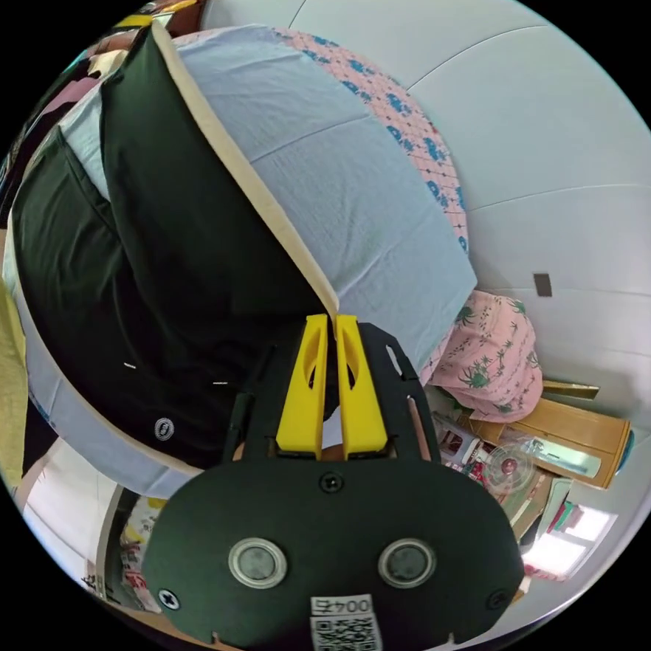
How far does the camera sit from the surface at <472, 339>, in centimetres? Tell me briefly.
The distance from the camera to the surface at <472, 339> is 82.8 centimetres.
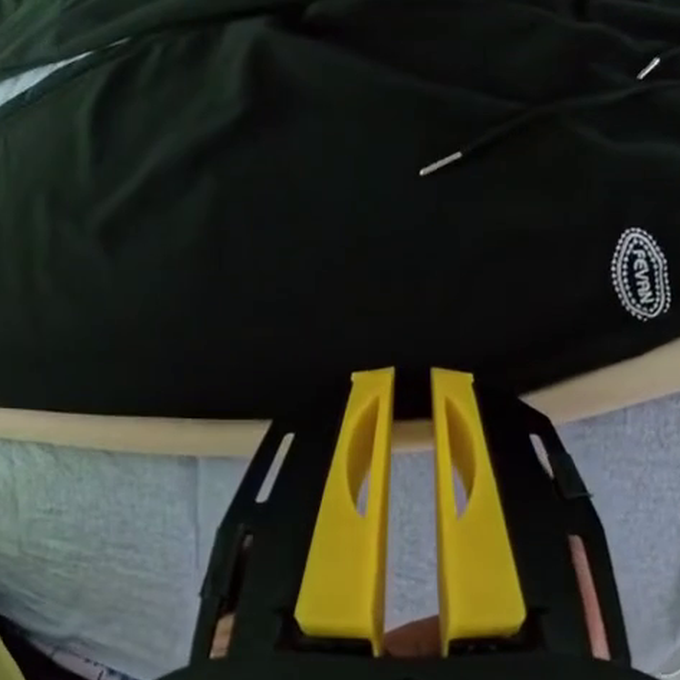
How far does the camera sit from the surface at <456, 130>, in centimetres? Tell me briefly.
The distance from the camera to the surface at <456, 130> is 16.7 centimetres.
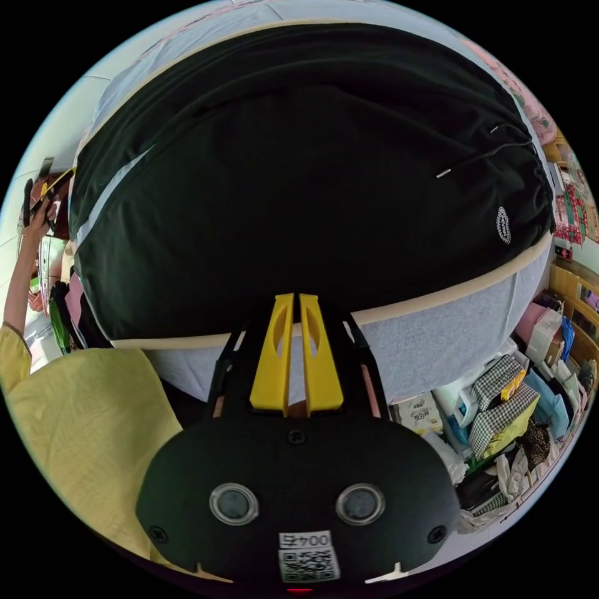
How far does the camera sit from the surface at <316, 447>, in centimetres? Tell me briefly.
The distance from the camera to the surface at <316, 447> is 4.1 centimetres.
